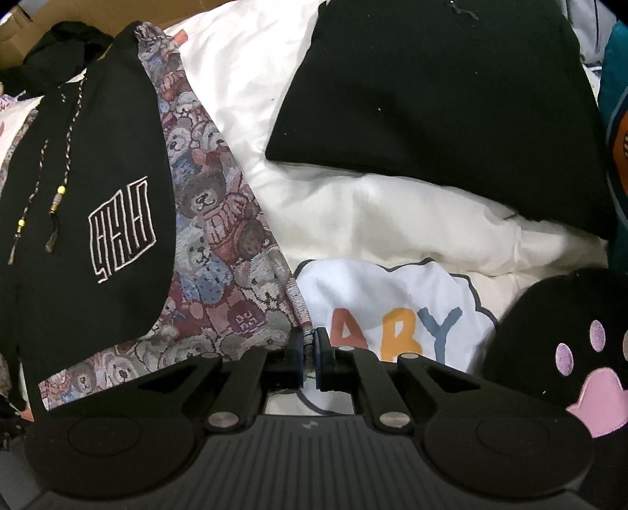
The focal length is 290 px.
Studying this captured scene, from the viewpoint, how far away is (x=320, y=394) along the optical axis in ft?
0.555

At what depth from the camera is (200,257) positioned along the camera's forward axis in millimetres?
186

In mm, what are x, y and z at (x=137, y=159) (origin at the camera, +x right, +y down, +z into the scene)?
(-161, -99, 222)

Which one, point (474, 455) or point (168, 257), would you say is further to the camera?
point (168, 257)

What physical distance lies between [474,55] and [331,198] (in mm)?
147

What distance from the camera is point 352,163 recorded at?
18.1 centimetres

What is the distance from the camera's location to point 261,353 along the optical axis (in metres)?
0.095

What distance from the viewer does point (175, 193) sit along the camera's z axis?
0.199 meters

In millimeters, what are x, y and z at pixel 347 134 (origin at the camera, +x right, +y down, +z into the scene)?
(22, -83, 171)

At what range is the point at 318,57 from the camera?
0.588 feet

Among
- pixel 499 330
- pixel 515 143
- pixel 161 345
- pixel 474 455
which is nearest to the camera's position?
pixel 474 455

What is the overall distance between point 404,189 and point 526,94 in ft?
0.380

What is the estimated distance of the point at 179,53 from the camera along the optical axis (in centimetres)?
23.9

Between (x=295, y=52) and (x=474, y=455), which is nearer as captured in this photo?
(x=474, y=455)

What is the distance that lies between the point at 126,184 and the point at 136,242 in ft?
0.208

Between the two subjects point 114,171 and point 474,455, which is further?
point 114,171

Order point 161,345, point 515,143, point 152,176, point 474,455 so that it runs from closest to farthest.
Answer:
point 474,455
point 515,143
point 161,345
point 152,176

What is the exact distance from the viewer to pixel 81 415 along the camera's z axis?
0.045 metres

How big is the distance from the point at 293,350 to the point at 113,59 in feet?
1.514

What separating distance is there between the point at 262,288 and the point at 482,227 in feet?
0.471

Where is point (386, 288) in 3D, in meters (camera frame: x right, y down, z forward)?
(0.045, 0.013, 0.175)

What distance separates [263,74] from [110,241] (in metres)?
0.207

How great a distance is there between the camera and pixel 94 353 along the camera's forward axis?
19.1 cm
